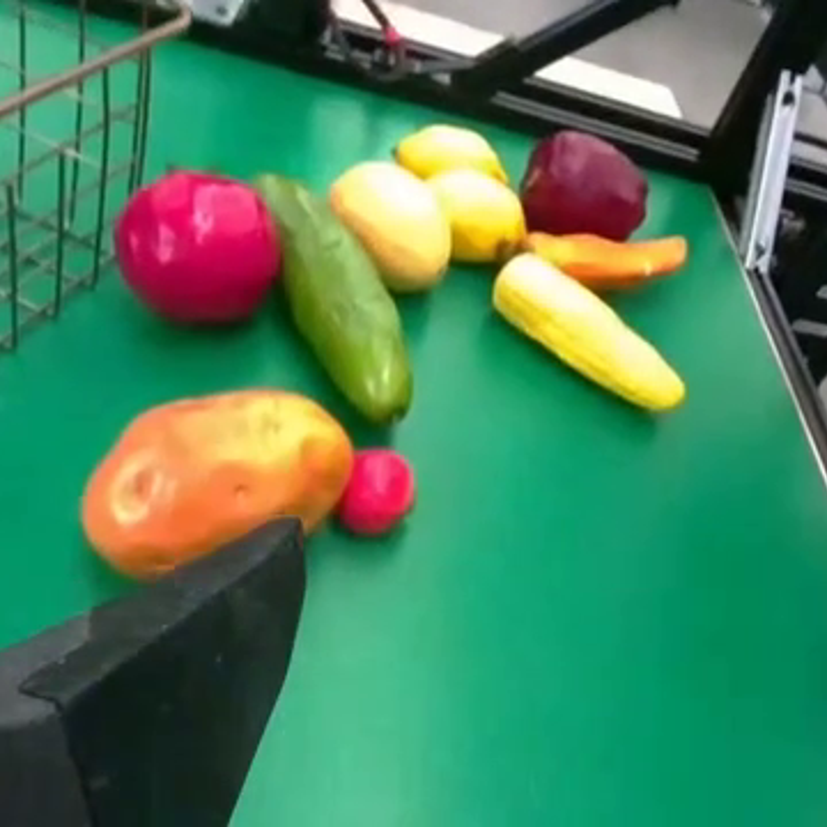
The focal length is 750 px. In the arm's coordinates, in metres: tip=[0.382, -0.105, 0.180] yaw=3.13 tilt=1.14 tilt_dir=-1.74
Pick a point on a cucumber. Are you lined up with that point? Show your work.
Cucumber: at (341, 299)
Where the gripper would land, going straight down: below the picture
Gap right in the picture: about -0.047 m
Gap up in the picture: about 0.221 m
Picture right, in the arm's axes = (cos(yaw), sin(yaw)) = (cos(3.13), sin(3.13)) = (-1.000, 0.012)
Picture up, in the arm's axes = (-sin(yaw), cos(yaw)) = (-0.012, -1.000)
Move = gap right * picture right + gap up * picture up = -0.047 * (-1.000, 0.012) + 0.221 * (-0.012, -1.000) = (0.044, -0.222) m
Target = tip + move = (0.382, -0.105) + (0.044, -0.222) = (0.426, -0.327) m
Length of the move = sqrt(0.044^2 + (-0.222)^2) = 0.226 m
Lined up (within 0.02 m)? 0.226 >= 0.02, so no
